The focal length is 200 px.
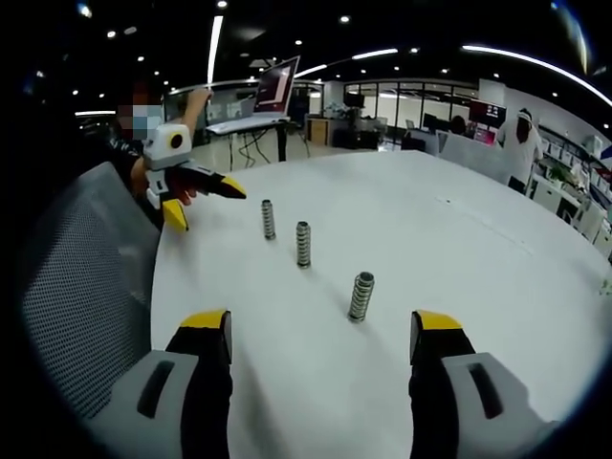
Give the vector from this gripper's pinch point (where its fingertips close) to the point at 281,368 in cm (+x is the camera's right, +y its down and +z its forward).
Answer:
(-3.0, 5.3, 0.9)

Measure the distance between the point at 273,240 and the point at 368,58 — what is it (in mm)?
6244

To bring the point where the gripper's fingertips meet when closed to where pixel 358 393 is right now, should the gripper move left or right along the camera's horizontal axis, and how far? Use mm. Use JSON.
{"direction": "right", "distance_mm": 30}

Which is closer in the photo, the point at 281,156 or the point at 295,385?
the point at 295,385

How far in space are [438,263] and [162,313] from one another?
356 mm

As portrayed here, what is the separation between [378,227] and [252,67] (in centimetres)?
632.8

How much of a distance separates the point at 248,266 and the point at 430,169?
29.76 inches

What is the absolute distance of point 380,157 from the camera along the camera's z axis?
2.610 feet

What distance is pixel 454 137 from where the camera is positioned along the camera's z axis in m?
0.918

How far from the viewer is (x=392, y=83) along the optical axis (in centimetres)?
434.5

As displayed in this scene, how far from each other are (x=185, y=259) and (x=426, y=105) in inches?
233.52

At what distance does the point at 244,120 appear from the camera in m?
0.692

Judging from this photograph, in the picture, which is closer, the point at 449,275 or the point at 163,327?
the point at 163,327

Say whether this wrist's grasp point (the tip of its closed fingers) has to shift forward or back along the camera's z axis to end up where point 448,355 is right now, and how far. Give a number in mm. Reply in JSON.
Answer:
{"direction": "back", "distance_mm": 78}

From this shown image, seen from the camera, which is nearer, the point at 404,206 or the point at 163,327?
the point at 163,327

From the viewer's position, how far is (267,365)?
0.136 meters

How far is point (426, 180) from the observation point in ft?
1.830

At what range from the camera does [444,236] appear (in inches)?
11.59

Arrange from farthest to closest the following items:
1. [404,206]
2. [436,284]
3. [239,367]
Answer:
[404,206], [436,284], [239,367]

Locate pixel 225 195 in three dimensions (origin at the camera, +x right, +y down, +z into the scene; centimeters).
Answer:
(-13.5, -4.9, 28.6)

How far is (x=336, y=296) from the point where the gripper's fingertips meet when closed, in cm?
8.0

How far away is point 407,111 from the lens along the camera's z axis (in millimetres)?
4407

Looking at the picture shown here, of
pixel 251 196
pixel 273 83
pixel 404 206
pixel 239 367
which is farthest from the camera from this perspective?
pixel 273 83

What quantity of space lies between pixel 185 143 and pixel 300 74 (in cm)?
663.5

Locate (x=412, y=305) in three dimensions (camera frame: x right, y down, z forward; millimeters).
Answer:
(105, 83, 185)

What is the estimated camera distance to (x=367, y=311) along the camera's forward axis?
0.607ft

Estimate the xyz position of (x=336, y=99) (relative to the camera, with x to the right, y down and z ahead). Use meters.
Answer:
(0.692, -3.919, 5.316)
